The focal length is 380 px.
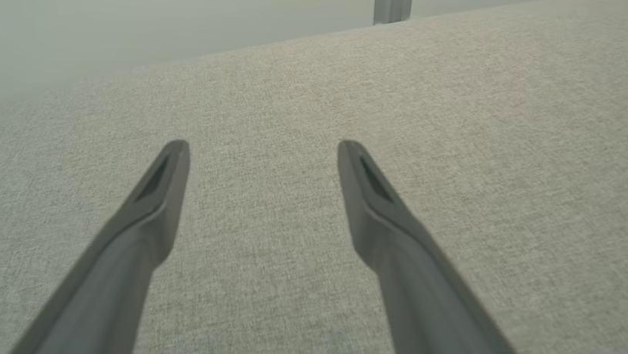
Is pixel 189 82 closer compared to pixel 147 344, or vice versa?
pixel 147 344

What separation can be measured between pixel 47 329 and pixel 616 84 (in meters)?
0.341

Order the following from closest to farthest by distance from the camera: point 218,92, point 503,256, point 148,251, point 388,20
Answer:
1. point 148,251
2. point 503,256
3. point 218,92
4. point 388,20

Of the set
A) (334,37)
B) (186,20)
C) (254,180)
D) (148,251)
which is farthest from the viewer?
(186,20)

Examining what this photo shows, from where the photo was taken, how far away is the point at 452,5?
0.727 meters

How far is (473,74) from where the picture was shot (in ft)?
0.965

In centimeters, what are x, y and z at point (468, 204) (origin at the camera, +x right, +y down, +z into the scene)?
(7.6, 1.3, 20.5)

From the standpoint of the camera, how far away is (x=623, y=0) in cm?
41.4

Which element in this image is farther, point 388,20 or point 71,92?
point 388,20

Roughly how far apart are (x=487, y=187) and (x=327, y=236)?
3.50 inches

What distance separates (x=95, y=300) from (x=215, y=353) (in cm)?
10.8

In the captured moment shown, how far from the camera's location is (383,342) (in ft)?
0.526

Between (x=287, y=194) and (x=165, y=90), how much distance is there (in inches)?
6.72

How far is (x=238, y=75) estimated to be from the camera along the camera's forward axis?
12.51 inches

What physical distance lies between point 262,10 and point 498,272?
58.2 centimetres

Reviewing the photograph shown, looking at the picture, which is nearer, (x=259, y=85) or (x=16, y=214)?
(x=16, y=214)

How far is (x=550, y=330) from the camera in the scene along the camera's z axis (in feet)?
0.540

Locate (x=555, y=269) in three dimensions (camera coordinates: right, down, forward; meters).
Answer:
(0.102, 0.038, 0.182)

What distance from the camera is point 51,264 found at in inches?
7.13

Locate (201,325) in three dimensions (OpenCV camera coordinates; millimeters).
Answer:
(-48, 64, 162)

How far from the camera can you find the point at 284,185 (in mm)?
216

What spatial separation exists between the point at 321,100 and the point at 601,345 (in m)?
0.192

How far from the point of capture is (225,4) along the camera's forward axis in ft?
1.970
